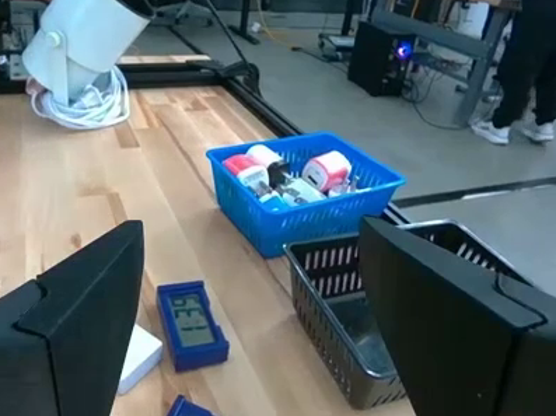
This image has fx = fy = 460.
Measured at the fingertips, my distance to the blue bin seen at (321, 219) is 28.2 cm.
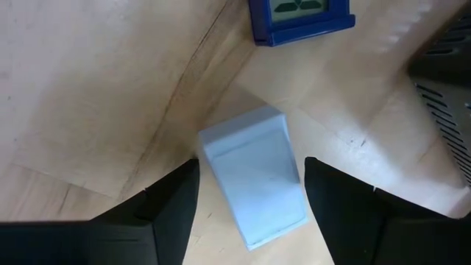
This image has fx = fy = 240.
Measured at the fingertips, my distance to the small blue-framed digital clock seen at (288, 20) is 6.3 cm.
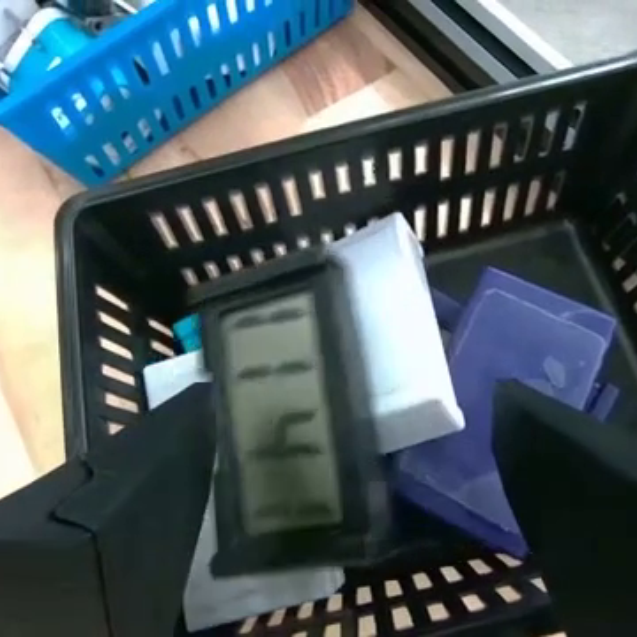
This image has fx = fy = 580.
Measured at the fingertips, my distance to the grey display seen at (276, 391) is 2.2 cm.
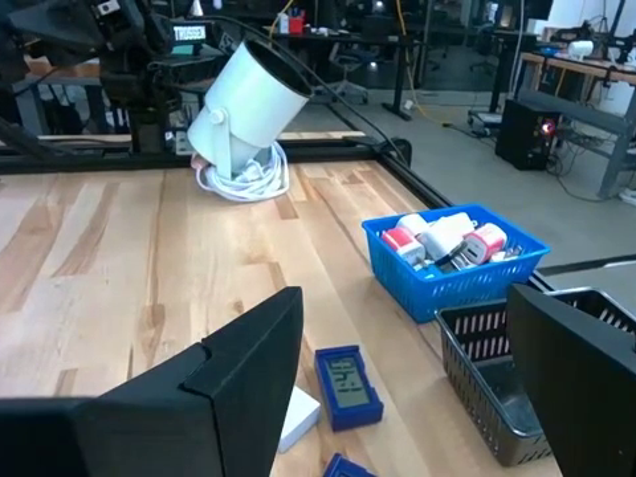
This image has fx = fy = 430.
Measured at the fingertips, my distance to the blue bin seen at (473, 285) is 28.6 cm.
